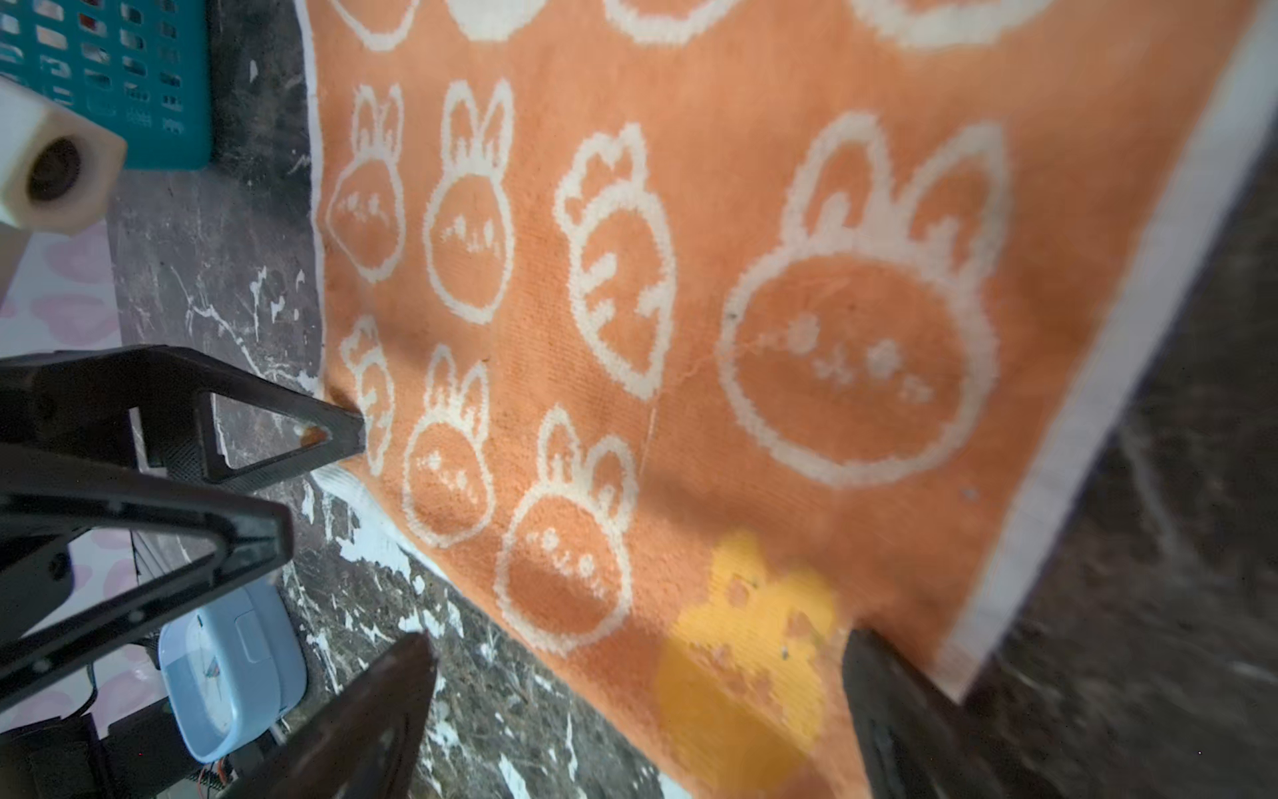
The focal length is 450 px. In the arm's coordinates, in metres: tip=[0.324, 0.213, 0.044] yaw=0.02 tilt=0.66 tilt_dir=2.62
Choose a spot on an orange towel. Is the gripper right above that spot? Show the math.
Orange towel: pixel (761, 270)
Going straight down, the gripper lands at: (693, 590)
Offset right in the image ≈ 0.016 m
Offset up in the image ≈ 0.077 m
Image right, in the arm's axes = (cos(yaw), sin(yaw)) = (cos(0.02), sin(0.02)) = (1.000, 0.020)
Image up, in the arm's axes = (-sin(yaw), cos(yaw)) = (-0.020, 1.000)
Move = offset right × image right + offset up × image up = 0.016 × (1.000, 0.020) + 0.077 × (-0.020, 1.000) = (0.014, 0.077) m
Target = tip + move = (0.324, 0.213) + (0.014, 0.077) = (0.338, 0.290) m
Length of the move = √(0.014² + 0.077²) = 0.078 m
Lined up (within 0.02 m)? 0.078 ≥ 0.02, so no
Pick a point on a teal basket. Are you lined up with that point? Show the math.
Teal basket: pixel (113, 59)
Going straight down, the gripper lands at: (693, 590)
Offset right in the image ≈ -0.292 m
Offset up in the image ≈ 0.186 m
Image right, in the arm's axes = (cos(yaw), sin(yaw)) = (cos(0.02), sin(0.02)) = (1.000, 0.020)
Image up, in the arm's axes = (-sin(yaw), cos(yaw)) = (-0.020, 1.000)
Move = offset right × image right + offset up × image up = -0.292 × (1.000, 0.020) + 0.186 × (-0.020, 1.000) = (-0.296, 0.180) m
Target = tip + move = (0.324, 0.213) + (-0.296, 0.180) = (0.028, 0.393) m
Length of the move = √((-0.296)² + 0.180²) = 0.346 m
Lined up (within 0.02 m)? 0.346 ≥ 0.02, so no
